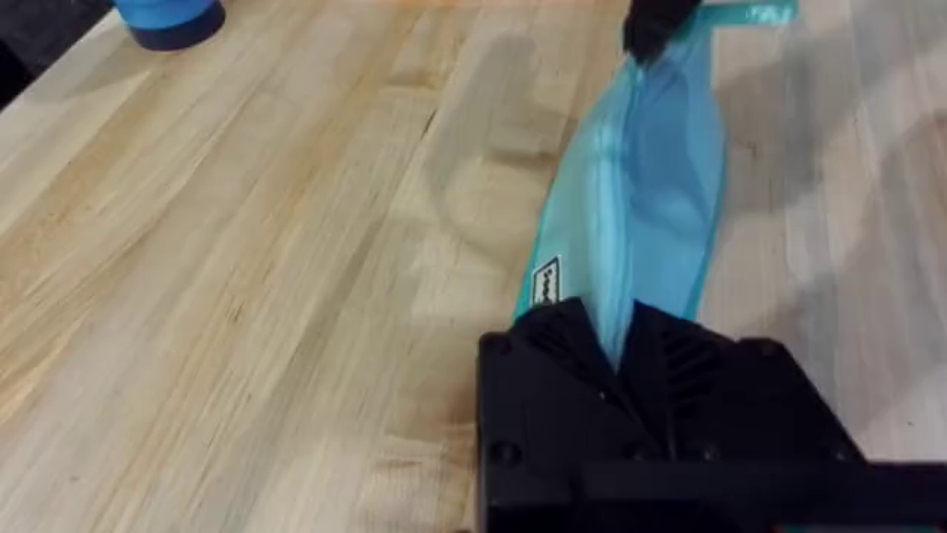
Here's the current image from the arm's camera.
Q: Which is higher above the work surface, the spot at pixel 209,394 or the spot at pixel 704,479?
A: The spot at pixel 704,479
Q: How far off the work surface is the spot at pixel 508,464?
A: 0.168 m
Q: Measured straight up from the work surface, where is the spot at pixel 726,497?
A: 0.175 m
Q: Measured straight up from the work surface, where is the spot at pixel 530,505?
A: 0.171 m
